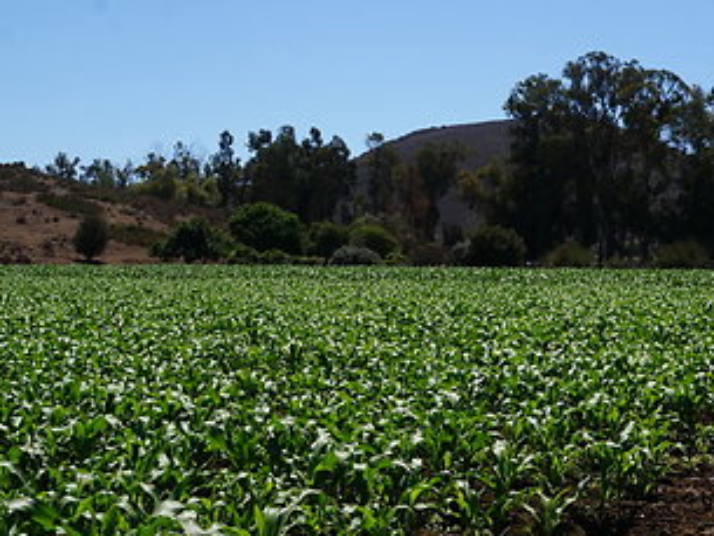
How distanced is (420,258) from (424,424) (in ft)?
218

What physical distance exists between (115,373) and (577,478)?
234 inches

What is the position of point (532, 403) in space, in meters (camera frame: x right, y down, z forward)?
(1.49, 1.16, 8.59)

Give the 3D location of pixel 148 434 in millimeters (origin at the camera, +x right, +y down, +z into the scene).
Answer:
(-1485, 1203, 7645)

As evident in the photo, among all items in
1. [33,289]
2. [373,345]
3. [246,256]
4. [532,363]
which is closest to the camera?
[532,363]

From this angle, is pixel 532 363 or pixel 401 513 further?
pixel 532 363

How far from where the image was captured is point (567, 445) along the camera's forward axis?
296 inches

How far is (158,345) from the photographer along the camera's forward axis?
15204 millimetres

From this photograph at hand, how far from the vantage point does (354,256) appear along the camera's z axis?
6842 centimetres

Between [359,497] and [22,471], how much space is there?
7.03 feet

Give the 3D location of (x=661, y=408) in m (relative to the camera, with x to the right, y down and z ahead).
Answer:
(2.76, 1.28, 9.03)

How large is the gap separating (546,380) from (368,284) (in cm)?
2734

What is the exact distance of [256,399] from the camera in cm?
975

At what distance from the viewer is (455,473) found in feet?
21.0

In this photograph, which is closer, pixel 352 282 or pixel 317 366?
pixel 317 366

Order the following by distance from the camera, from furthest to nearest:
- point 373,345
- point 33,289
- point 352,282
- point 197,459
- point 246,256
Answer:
point 246,256, point 352,282, point 33,289, point 373,345, point 197,459

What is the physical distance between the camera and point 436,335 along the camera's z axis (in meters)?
15.8

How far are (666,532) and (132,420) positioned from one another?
13.8 feet

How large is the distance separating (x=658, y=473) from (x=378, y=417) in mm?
2176

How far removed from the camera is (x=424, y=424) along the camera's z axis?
732 centimetres

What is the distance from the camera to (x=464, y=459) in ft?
22.9

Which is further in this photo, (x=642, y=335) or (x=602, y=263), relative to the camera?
(x=602, y=263)

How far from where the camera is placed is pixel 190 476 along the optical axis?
6.03 m
